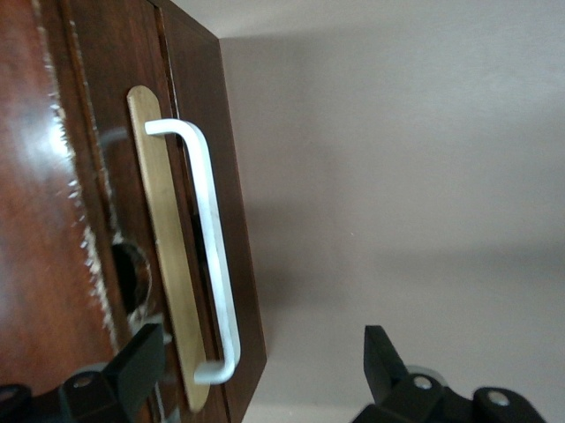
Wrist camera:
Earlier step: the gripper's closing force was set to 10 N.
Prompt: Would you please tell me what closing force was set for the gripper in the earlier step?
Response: 10 N

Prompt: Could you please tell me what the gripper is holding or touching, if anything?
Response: The gripper does not appear to be holding anything.

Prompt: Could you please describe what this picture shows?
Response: A dark brown, worn wooden door or panel with a white handle on a tan backing strip stands beside a plain pale surface, with black gripper fingers at the bottom edge.

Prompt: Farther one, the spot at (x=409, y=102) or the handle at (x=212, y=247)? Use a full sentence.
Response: In terms of distance to the camera, between the spot at (x=409, y=102) and the handle at (x=212, y=247) the larger belongs to the spot at (x=409, y=102).

